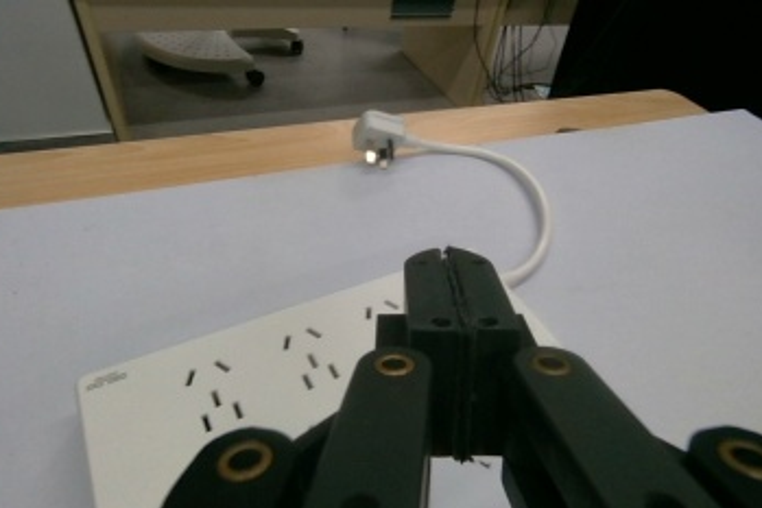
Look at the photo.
Imagine arms parked at each side of the frame. Which arm, right or left, would need to stretch more to reach the power strip?
right

To close the gap between the plug and the power strip by moving only the power strip, which way should the arm slide it in the image, left or right?
right

Moving your eyes downward from the top of the picture, which do you hit first: the power strip or the plug?
the plug

